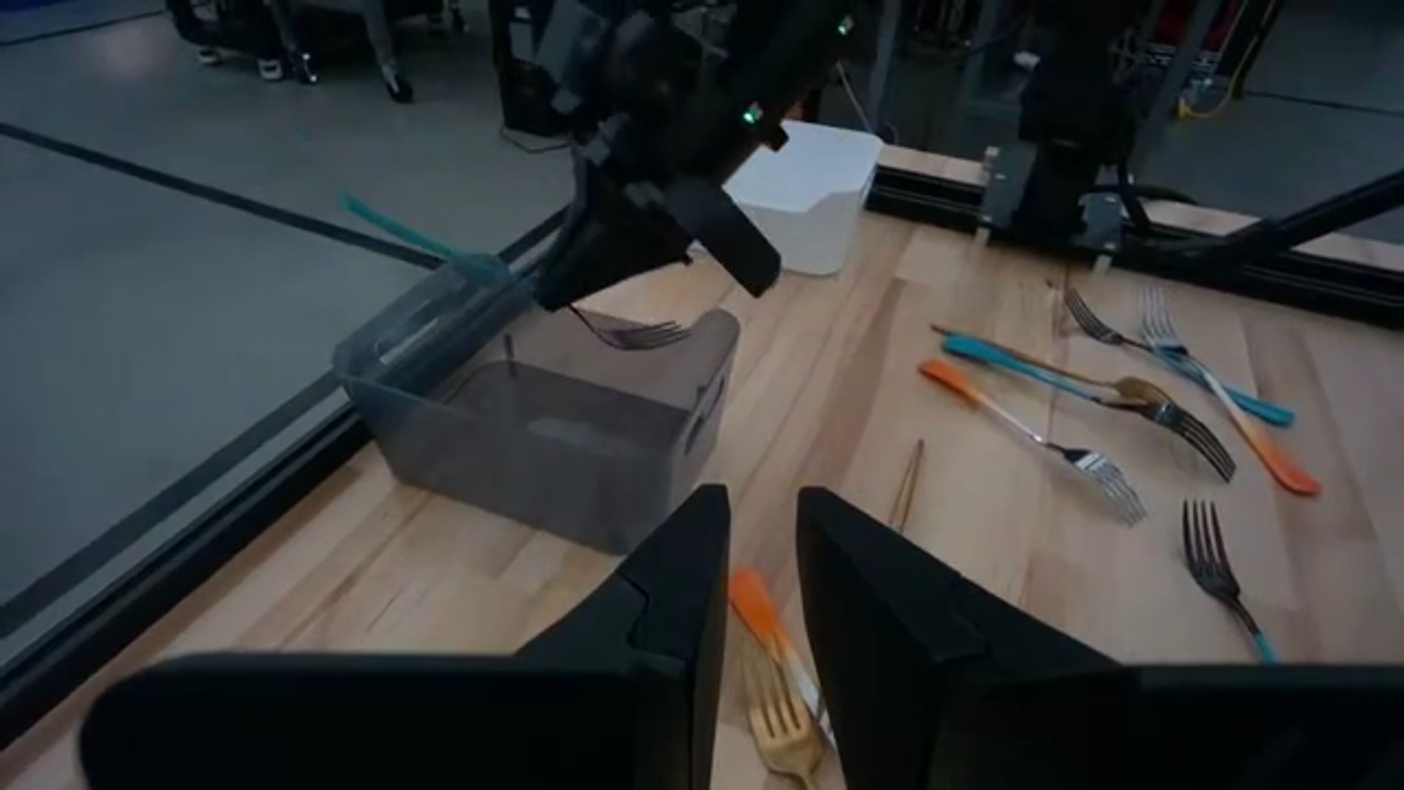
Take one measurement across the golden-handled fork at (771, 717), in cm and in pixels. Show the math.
Physical size ≈ 2.6 cm
Edge pixels: (750, 728), (802, 703)
Apparent size = √((802 - 750)² + (728 - 703)²) = 58 px
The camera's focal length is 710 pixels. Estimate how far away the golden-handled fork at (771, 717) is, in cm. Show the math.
Distance = focal length · physical size / apparent size = 710 · 2.6 / 58 = 31.8 cm
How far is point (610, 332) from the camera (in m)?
0.45
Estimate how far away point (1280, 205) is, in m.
2.69
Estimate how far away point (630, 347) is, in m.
0.45
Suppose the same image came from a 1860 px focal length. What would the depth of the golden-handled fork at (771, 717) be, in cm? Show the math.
Distance = focal length · physical size / apparent size = 1860 · 2.6 / 58 = 83.4 cm
